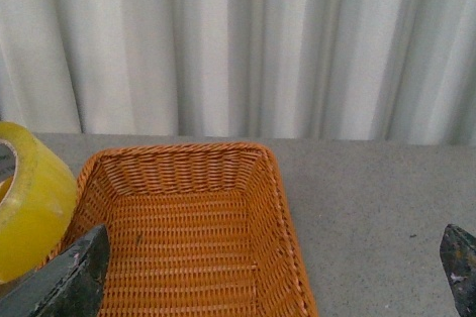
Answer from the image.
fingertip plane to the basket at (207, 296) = 19.3 centimetres
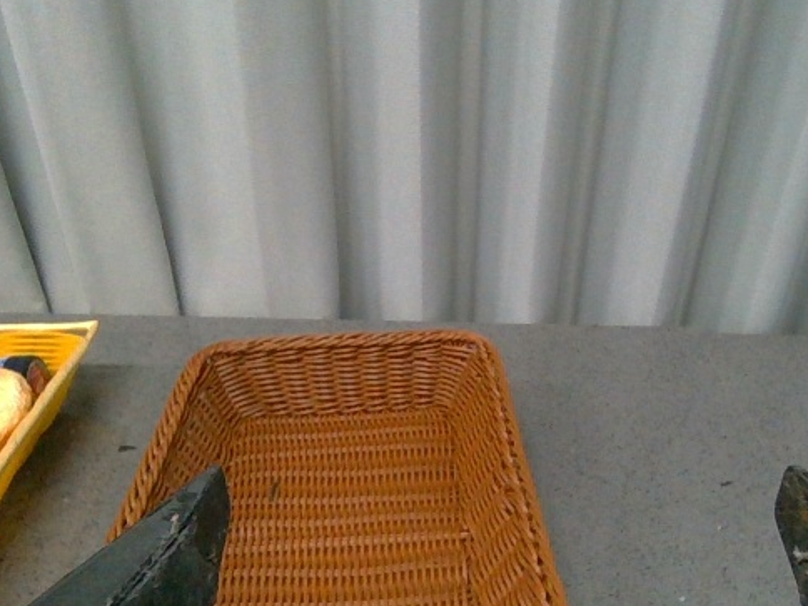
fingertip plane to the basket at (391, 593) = 18.8 centimetres
